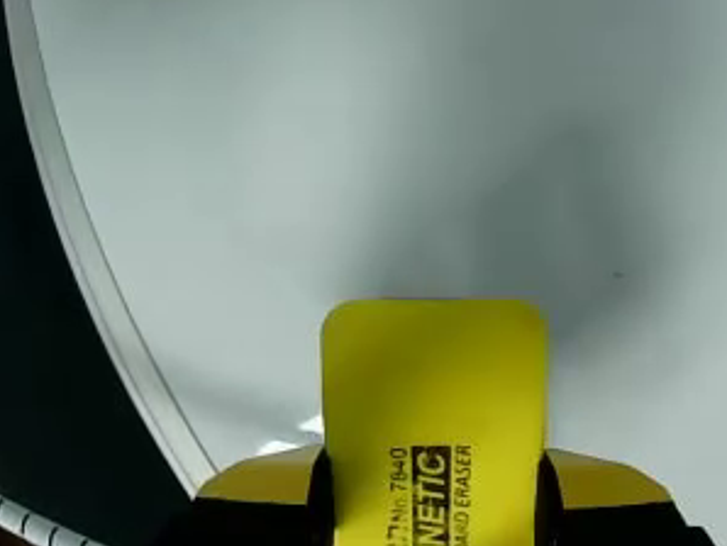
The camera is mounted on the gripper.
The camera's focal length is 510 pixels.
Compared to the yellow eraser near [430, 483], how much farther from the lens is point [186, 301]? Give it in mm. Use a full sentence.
Point [186, 301] is farther from the camera than the yellow eraser near [430, 483] by 73 mm.
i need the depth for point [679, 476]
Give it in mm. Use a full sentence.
Point [679, 476] appears at a camera distance of 156 mm.
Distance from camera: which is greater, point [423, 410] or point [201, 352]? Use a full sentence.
Between point [423, 410] and point [201, 352], the greater distance from the camera belongs to point [201, 352].
